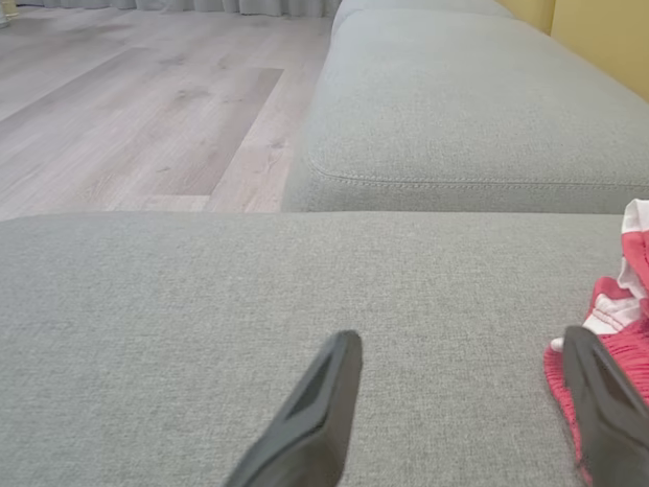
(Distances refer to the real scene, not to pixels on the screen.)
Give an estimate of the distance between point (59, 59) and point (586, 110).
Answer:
approximately 2436 mm
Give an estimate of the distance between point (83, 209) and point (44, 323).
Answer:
approximately 1050 mm
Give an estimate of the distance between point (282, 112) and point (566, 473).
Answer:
approximately 1782 mm
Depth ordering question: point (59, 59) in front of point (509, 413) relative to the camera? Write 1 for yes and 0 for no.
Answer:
0
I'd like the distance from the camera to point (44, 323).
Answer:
approximately 305 mm
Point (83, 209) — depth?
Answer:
approximately 1282 mm
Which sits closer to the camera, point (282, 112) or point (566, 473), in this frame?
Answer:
point (566, 473)
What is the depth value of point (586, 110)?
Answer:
approximately 647 mm
